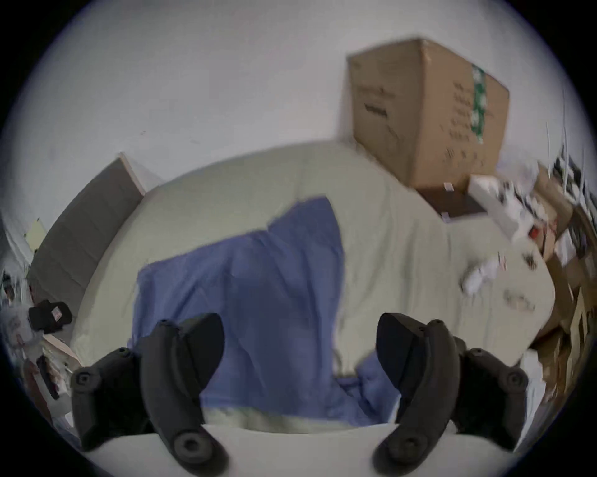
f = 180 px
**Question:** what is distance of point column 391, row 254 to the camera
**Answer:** 35.4 centimetres

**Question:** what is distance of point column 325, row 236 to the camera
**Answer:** 41.0 centimetres

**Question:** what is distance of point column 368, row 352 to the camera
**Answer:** 23.4 centimetres

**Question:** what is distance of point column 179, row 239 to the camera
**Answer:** 48.8 centimetres

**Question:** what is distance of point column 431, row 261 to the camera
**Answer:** 32.2 centimetres

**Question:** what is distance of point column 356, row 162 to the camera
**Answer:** 66.5 centimetres

